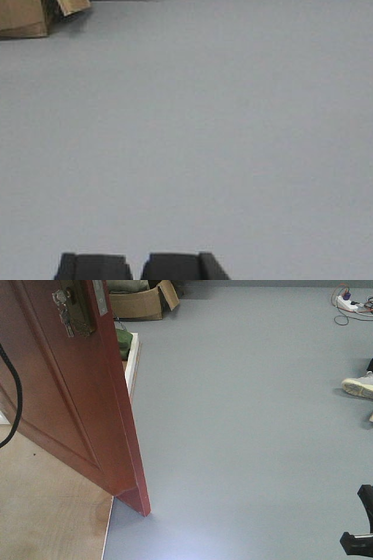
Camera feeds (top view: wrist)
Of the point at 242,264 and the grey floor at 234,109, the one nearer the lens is the point at 242,264.
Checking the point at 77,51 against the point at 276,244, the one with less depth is the point at 276,244.
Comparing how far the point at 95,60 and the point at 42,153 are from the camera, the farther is the point at 95,60.
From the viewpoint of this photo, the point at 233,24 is 2.28 m away.
